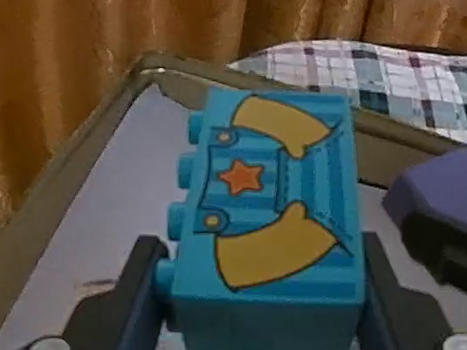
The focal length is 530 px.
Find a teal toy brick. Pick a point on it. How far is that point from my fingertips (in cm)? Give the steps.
Where the fingertips would meet: at (254, 252), depth ~ 13.1 cm
Teal toy brick: at (264, 275), depth ~ 10.1 cm
Forward = object depth - fingertip depth = 10.1 - 13.1 = -3.0 cm
Right of the fingertips ~ 0.2 cm
Down from the fingertips ~ -0.3 cm
Straight-line distance = sqrt(forward**2 + right**2 + down**2) = sqrt((-3.0)**2 + 0.2**2 + (-0.3)**2) = 3.0 cm
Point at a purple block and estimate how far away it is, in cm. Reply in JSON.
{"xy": [453, 188], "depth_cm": 17.2}
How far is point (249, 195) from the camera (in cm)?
11.5
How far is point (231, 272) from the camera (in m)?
0.101
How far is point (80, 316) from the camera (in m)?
0.087
